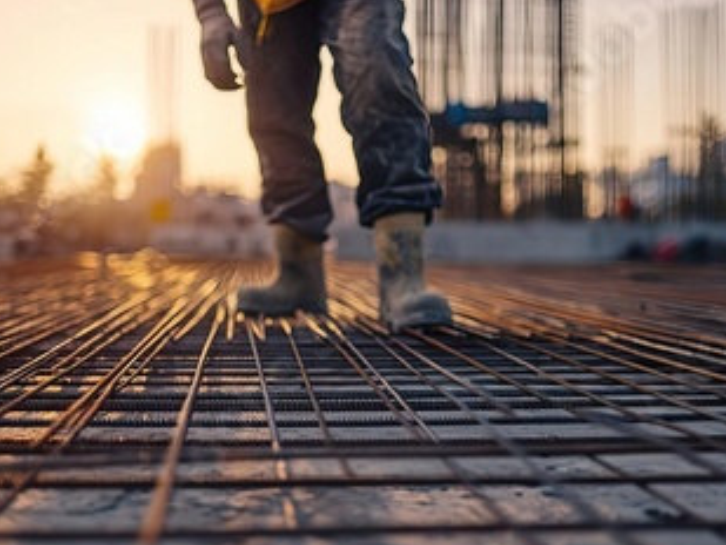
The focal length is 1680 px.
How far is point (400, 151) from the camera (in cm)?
369.5
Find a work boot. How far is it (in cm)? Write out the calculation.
Location: (405, 276)
Endpoints: (391, 214), (417, 325)
Span in the image = √((417 - 391)² + (325 - 214)²) = 114 px
Real span ≈ 25.0 cm
Depth = focal length × real span / span in the image = 1680 × 25.0 / 114 = 368.4 cm
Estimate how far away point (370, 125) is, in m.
3.721
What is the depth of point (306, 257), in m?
4.268
